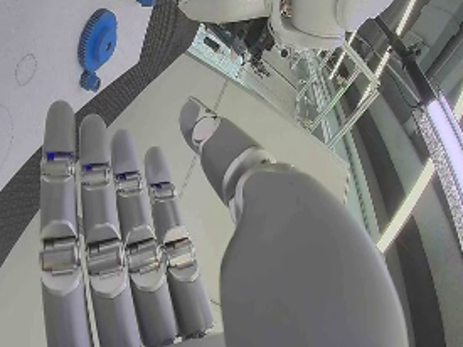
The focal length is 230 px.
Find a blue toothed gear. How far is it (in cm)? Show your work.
Pixel: (98, 41)
Edge pixels: (92, 71), (104, 8)
Apparent size = √((104 - 92)² + (71 - 8)²) = 64 px
Real size ≈ 6.2 cm
Distance = focal length · real size / apparent size = 230 · 6.2 / 64 = 22.3 cm
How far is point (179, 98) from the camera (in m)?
1.34
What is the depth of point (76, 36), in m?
0.19
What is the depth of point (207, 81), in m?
1.40
